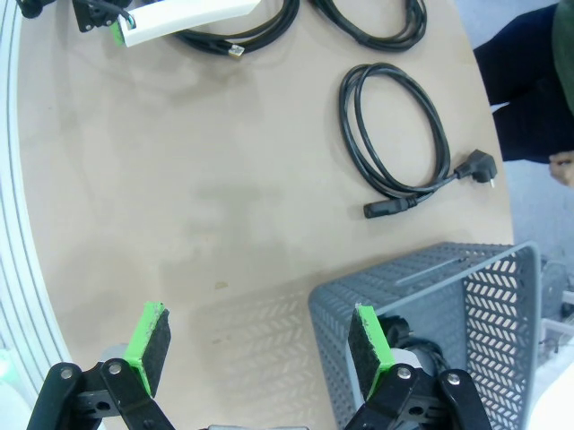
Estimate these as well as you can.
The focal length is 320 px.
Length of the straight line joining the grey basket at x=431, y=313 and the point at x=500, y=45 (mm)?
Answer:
about 651 millimeters
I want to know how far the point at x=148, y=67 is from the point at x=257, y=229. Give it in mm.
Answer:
about 203 millimeters
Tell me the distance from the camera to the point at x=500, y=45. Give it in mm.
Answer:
about 568 millimeters
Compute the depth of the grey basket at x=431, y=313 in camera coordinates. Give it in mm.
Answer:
about 366 millimeters
